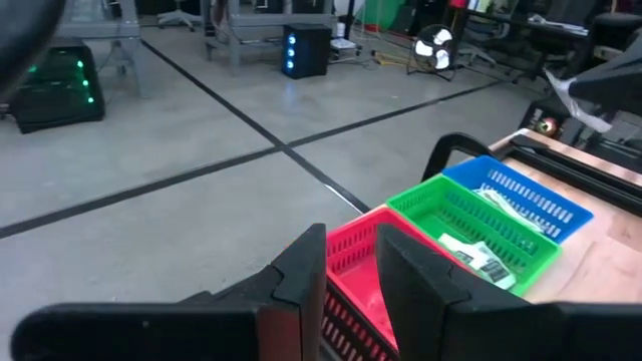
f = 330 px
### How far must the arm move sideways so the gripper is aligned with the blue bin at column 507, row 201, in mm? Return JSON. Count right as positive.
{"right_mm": 254}

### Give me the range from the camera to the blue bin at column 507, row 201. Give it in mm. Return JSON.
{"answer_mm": 466}

